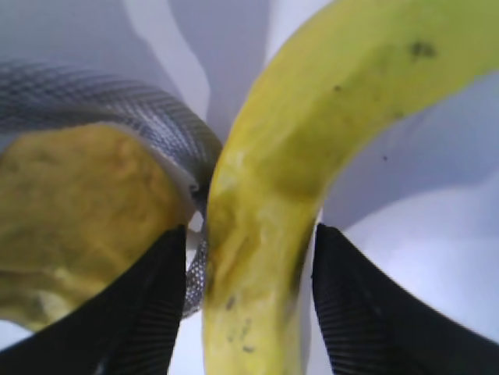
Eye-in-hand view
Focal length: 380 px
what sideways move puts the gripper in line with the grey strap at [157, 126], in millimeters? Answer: 31 mm to the left.
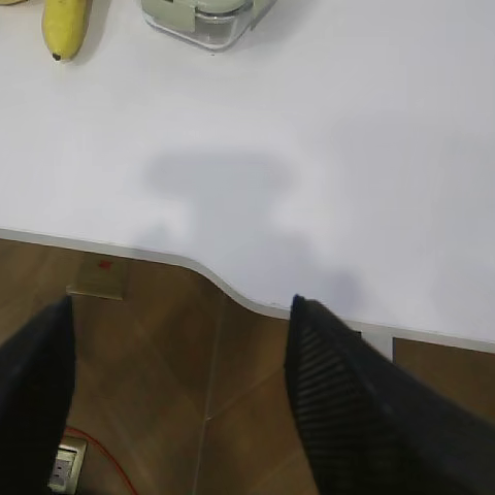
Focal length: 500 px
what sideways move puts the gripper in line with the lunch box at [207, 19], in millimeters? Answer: 26 mm to the right.
